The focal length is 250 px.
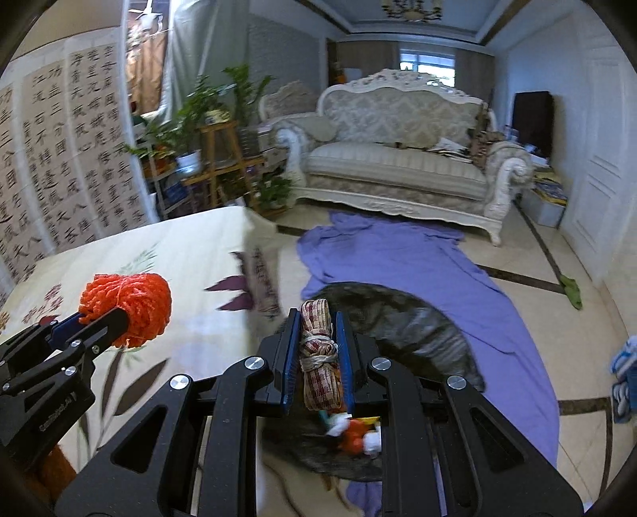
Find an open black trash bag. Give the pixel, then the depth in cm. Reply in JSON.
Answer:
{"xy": [414, 330], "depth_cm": 32.4}

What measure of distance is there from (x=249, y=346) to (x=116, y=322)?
0.14m

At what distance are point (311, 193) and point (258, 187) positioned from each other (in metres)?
0.40

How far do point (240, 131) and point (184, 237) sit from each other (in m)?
1.20

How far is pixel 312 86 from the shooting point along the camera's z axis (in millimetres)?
3710

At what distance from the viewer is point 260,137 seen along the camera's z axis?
1.52m

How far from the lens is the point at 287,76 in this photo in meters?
3.09

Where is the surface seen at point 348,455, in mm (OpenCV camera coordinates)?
(45, 301, 280)

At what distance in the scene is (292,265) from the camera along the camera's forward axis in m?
1.34

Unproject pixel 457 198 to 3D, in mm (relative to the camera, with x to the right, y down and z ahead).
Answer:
(893, -377, 1377)

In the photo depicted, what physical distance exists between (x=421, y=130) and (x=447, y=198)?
760 millimetres

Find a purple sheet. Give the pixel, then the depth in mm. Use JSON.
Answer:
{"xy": [398, 259], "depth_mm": 1315}

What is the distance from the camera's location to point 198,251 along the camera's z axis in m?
0.35

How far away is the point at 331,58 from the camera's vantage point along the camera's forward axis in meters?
4.03

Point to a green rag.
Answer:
(571, 288)

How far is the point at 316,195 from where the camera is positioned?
1.79 metres

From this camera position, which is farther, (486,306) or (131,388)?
(486,306)

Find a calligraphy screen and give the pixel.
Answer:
(59,158)

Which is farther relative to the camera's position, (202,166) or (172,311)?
(202,166)

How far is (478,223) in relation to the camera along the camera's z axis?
1.39 meters

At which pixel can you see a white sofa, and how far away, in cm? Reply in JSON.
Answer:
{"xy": [402, 167], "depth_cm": 140.7}

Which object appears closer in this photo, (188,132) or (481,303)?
(481,303)
